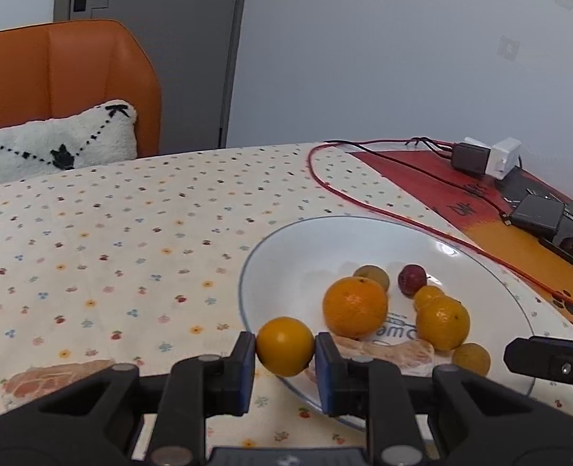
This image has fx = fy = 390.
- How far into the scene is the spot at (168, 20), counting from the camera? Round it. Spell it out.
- Sixty-two inches.
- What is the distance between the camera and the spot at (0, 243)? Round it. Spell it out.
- Eleven inches.
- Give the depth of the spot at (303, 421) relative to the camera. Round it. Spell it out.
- Eight inches.
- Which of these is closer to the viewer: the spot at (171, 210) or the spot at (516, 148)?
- The spot at (171, 210).
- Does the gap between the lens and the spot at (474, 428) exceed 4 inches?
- No.
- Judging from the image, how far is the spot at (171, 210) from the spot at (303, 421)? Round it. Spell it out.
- Ten inches.
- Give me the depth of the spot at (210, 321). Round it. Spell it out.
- Ten inches.
